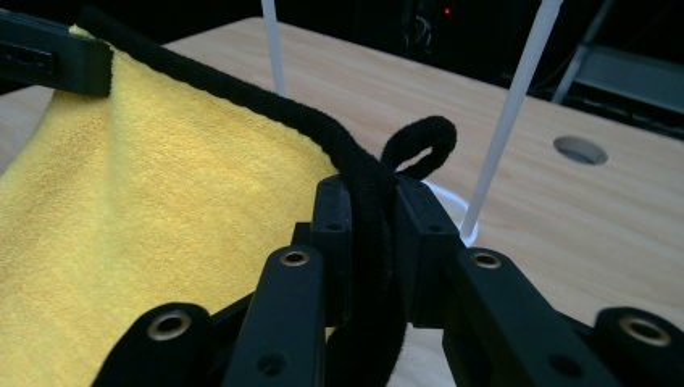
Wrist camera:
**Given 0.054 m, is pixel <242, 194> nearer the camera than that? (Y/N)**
N.

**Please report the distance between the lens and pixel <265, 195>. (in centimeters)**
12.6 cm or so.

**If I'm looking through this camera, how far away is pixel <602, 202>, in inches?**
Close to 11.5 in.

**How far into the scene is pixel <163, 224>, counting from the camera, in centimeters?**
Approximately 13.9 cm.

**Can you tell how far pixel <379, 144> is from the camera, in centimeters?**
Close to 34.5 cm.

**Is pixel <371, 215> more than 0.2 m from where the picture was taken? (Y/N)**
N.

